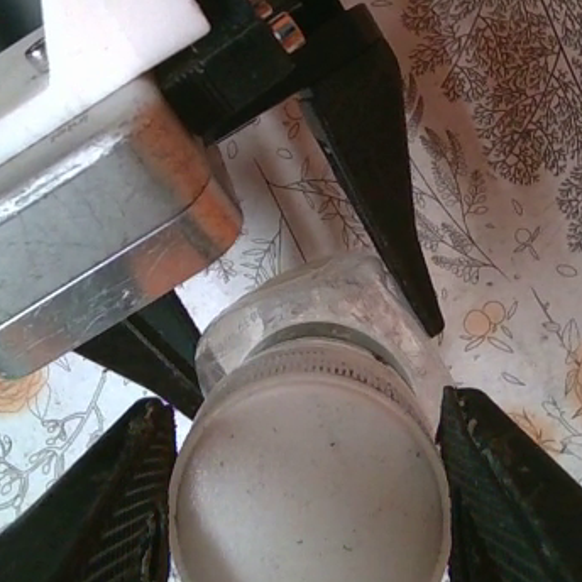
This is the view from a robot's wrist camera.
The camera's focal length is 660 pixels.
Is the white cap at (307, 455) less than 1.9 centimetres from where the fingers end?
Yes.
